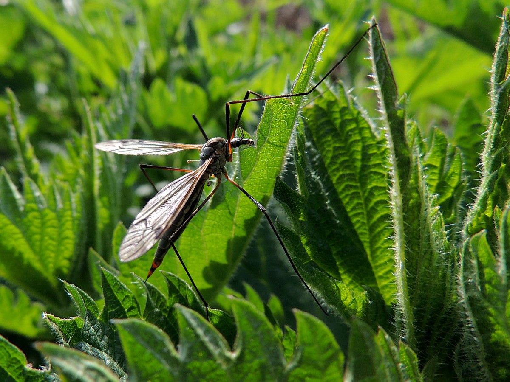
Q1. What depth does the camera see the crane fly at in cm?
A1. 11.2 cm.

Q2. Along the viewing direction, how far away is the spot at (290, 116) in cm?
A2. 9.4 cm.

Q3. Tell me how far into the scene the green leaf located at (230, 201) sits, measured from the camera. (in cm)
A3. 10.2 cm.

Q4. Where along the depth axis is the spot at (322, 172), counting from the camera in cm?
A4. 9.7 cm.

